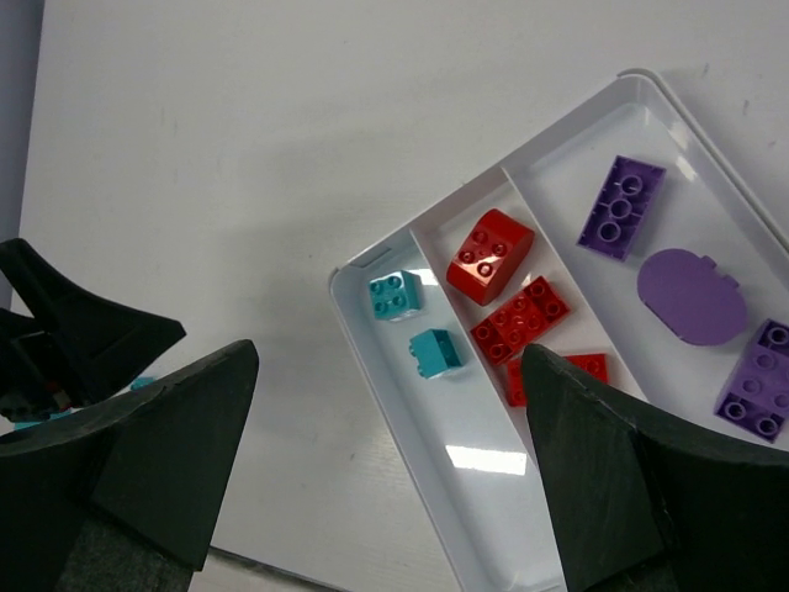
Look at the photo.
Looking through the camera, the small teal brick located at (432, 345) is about 13.6 in away.
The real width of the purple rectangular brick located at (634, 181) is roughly 1.2 in.
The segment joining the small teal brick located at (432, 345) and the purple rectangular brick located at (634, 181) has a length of 6.8 in.
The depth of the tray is 14.1 in.
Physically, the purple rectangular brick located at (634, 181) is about 2.4 in in length.
